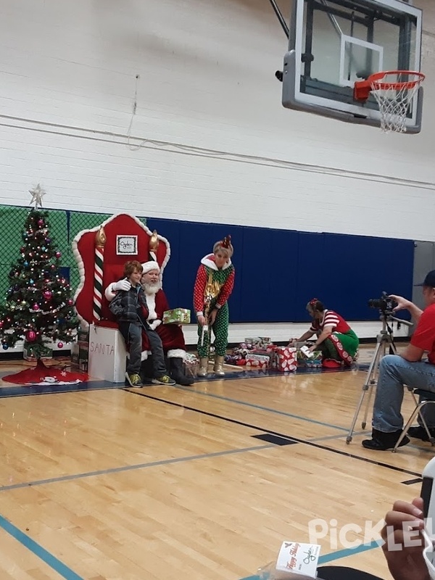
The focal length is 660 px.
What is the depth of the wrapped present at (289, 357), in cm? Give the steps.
Opposite edges: (287, 346), (287, 372)
Real span ≈ 34.2 cm
Span in the image = 372 − 346 = 26 px
Distance = focal length × real span ÷ span in the image = 660 × 34.2 ÷ 26 = 868.2 cm
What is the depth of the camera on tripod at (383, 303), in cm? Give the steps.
Opposite edges: (367, 304), (396, 304)
Real span ≈ 22.5 cm
Span in the image = 396 − 367 = 29 px
Distance = focal length × real span ÷ span in the image = 660 × 22.5 ÷ 29 = 512.1 cm
